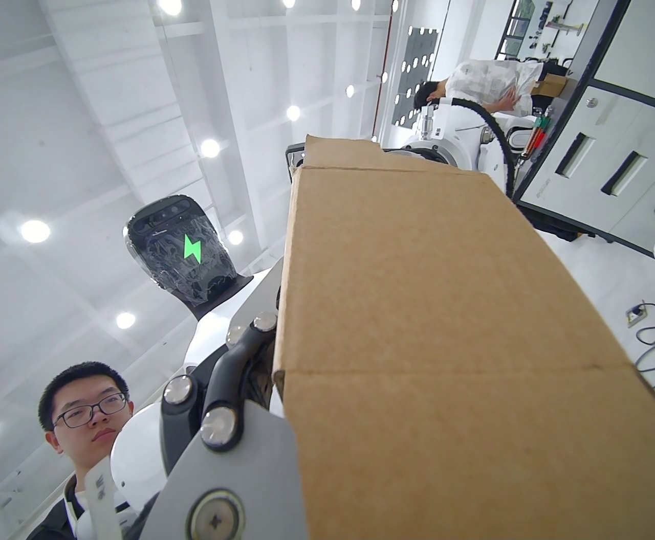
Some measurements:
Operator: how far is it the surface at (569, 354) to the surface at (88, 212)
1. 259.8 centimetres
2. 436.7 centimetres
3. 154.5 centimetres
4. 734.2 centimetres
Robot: 2
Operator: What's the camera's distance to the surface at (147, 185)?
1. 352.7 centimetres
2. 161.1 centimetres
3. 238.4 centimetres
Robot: 1
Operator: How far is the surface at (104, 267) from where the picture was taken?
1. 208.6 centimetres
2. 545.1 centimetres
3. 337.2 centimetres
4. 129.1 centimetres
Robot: 3
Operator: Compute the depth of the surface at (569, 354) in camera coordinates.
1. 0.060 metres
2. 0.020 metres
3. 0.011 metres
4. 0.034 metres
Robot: 1
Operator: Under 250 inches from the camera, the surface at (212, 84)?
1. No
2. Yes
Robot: 2
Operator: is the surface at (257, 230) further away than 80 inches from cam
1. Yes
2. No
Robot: 1
